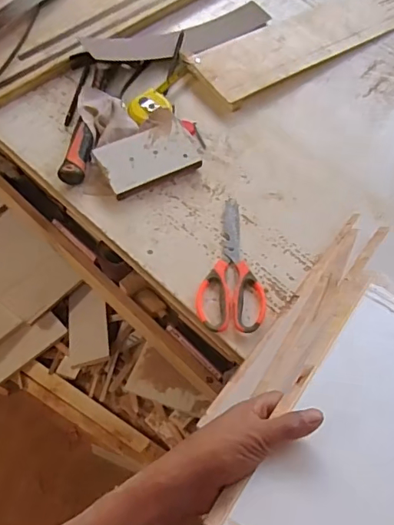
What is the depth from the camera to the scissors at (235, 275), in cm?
63.8
